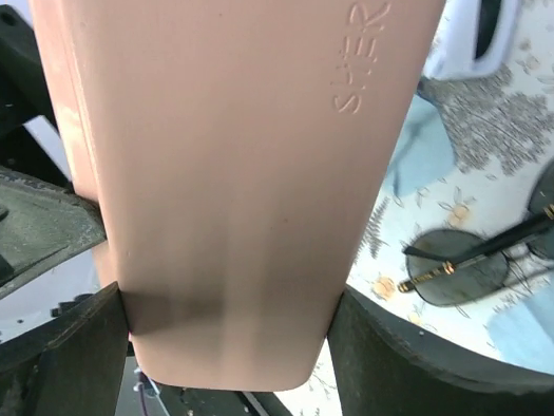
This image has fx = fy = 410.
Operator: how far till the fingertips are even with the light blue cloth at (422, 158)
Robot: 161 mm
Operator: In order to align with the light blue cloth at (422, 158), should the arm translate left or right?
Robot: right
